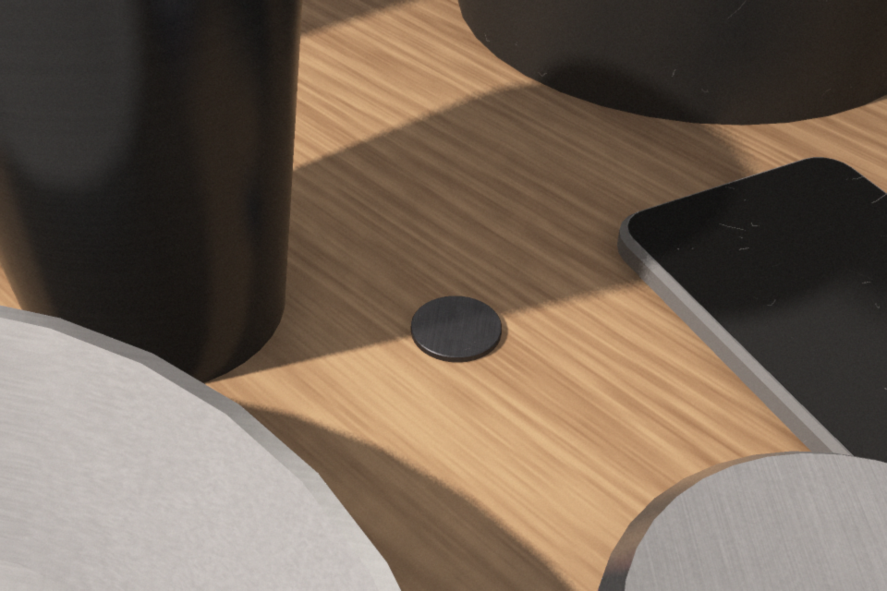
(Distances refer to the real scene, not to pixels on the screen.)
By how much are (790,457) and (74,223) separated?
140mm

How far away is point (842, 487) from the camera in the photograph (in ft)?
0.655

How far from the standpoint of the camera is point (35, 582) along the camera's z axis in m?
0.218

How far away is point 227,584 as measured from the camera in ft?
0.644

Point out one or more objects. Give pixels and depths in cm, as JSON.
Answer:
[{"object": "coin", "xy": [455, 329], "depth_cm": 27.6}]

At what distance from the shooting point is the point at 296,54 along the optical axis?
23.3cm

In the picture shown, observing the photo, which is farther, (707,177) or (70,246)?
(707,177)

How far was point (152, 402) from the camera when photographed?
0.670ft

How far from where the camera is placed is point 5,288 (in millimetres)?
287

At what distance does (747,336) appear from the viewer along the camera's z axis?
10.53 inches

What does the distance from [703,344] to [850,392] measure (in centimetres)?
3.7

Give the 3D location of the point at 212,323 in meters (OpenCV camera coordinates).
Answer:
(-0.050, 0.006, 0.252)

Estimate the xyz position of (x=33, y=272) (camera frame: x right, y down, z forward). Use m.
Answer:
(-0.084, -0.005, 0.238)

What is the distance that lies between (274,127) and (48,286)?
58 mm

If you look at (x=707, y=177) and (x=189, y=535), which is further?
(x=707, y=177)

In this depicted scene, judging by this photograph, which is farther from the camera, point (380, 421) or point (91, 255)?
point (380, 421)

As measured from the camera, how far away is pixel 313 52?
1.242ft

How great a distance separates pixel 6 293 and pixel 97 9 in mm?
120
